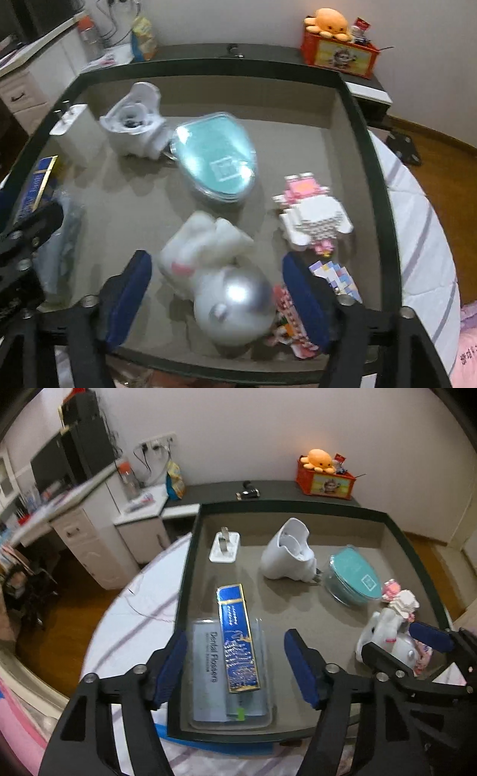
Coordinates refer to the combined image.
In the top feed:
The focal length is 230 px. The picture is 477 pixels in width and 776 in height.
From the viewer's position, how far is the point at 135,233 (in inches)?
6.26

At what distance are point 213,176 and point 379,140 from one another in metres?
0.194

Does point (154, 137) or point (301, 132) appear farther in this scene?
point (301, 132)

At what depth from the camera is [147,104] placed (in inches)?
6.70

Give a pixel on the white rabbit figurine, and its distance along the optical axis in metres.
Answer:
(220, 277), 0.107 metres

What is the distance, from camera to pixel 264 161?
0.644 ft

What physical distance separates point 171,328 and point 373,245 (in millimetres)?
135

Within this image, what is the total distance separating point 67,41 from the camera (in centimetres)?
69.8

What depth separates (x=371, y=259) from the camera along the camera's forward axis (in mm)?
121

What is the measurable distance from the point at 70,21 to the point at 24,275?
1.270 metres

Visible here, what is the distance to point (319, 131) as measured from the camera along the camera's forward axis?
219mm

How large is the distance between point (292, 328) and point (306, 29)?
1.037 metres

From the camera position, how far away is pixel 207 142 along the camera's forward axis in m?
0.159

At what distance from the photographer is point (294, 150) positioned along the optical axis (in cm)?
20.4

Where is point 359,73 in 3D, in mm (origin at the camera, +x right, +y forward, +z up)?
(572, 865, 549)

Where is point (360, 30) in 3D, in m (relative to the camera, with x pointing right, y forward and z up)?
(0.615, 0.805, 0.785)

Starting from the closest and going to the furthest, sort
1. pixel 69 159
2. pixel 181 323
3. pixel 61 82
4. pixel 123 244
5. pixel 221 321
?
1. pixel 221 321
2. pixel 181 323
3. pixel 123 244
4. pixel 69 159
5. pixel 61 82

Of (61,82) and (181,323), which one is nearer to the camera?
(181,323)
